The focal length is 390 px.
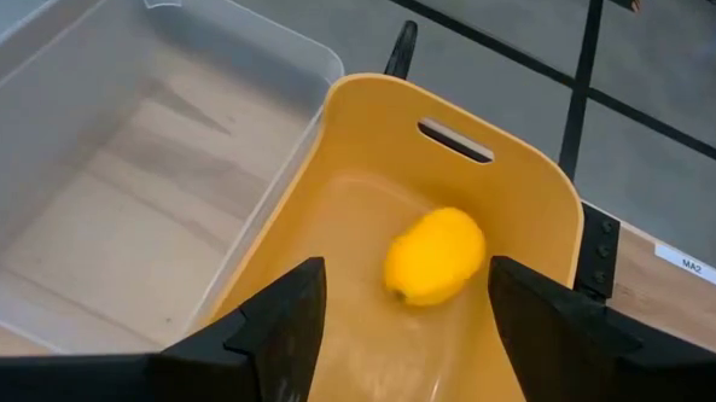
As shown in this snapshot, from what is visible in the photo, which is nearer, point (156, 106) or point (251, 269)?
point (251, 269)

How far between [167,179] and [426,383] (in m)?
0.19

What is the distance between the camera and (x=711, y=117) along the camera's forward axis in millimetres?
1764

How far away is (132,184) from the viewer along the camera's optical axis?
235 millimetres

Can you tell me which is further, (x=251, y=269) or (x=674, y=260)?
(x=674, y=260)

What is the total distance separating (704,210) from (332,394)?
1.89m

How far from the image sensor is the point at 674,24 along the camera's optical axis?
2066 mm

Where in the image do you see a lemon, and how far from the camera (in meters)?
(434, 255), 0.208 meters

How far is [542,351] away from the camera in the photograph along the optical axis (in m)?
0.08

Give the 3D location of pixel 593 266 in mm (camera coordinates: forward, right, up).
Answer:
(247, 153, -42)

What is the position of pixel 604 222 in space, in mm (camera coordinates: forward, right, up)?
(263, 171, -15)

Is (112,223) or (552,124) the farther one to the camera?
(552,124)

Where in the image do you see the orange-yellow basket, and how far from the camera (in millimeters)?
[379, 133], 231 millimeters

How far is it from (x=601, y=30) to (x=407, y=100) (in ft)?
7.23

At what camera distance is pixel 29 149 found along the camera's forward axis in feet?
0.69

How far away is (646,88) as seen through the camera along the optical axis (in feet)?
5.78

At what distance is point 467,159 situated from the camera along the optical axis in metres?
0.23

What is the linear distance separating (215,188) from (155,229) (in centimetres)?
4.1

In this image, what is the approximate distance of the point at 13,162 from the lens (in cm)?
20.6
